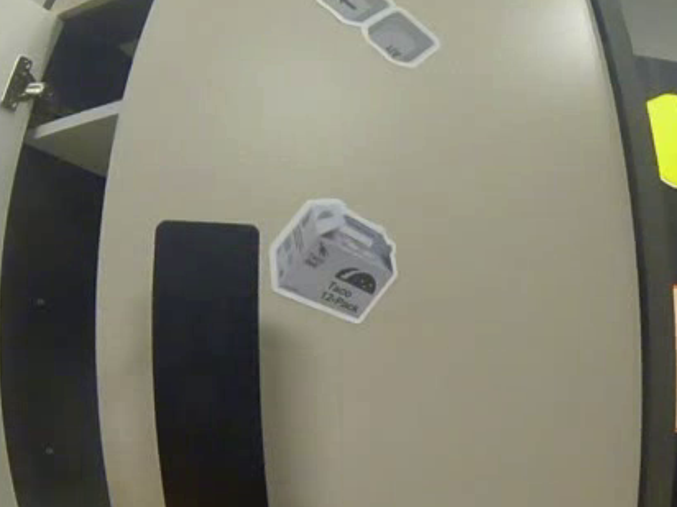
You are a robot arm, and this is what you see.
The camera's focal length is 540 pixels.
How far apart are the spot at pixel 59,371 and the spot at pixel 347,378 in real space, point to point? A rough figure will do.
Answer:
Straight line: 15 inches.
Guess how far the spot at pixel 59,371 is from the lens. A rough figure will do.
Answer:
Somewhere near 19 inches.
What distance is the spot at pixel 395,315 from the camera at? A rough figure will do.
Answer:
Its depth is about 9 inches.
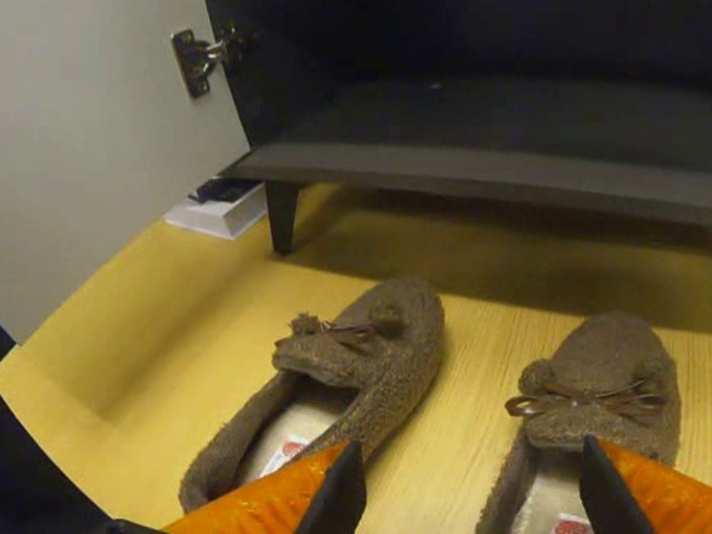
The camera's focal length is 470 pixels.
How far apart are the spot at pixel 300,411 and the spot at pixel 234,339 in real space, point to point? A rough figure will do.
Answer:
Straight line: 5 inches.
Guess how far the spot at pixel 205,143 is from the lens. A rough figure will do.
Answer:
Somewhere near 12 inches.
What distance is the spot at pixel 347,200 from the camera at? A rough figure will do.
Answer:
Its depth is about 19 inches.
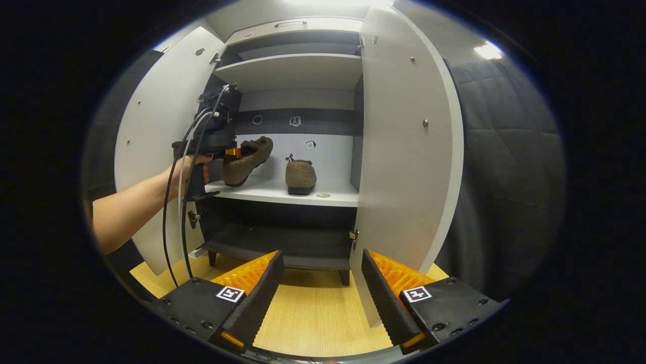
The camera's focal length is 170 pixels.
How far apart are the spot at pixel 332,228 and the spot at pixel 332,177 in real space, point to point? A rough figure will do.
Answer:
Straight line: 10 inches.
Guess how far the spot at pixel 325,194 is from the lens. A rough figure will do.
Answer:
Somewhere near 16 inches.
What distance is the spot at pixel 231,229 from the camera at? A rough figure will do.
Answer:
Its depth is about 19 inches.
